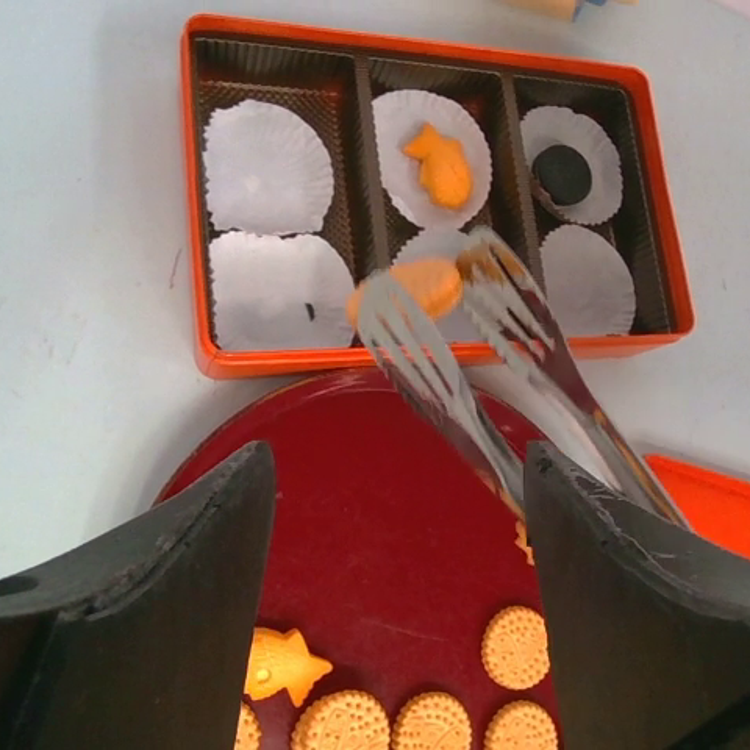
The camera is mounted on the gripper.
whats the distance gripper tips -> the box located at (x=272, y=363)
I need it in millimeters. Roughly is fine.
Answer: 223 mm
